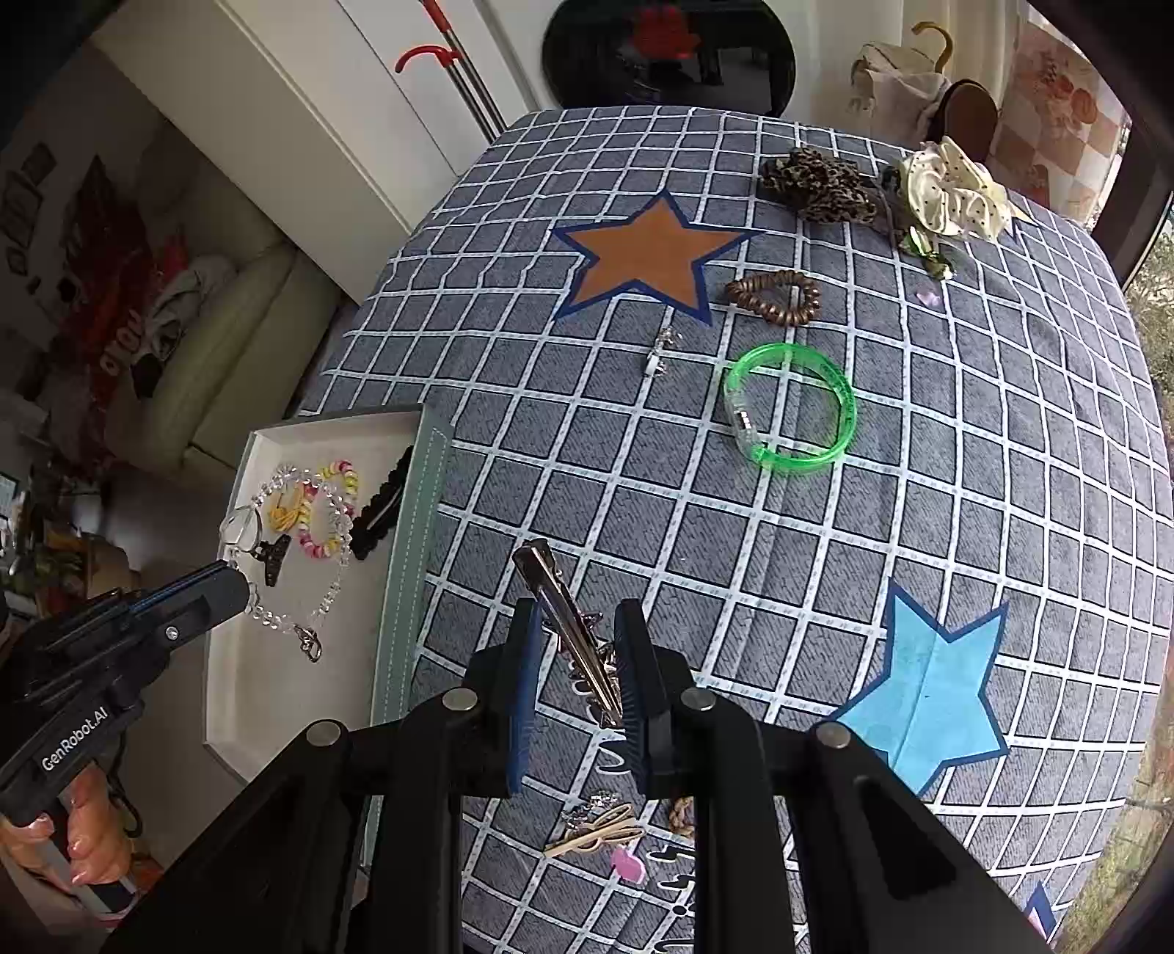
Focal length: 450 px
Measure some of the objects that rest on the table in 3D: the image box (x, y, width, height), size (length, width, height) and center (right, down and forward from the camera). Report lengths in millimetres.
- brown bead bracelet: [726, 269, 94, 58]; [60, 39, 19]; [118, -113, 253] mm

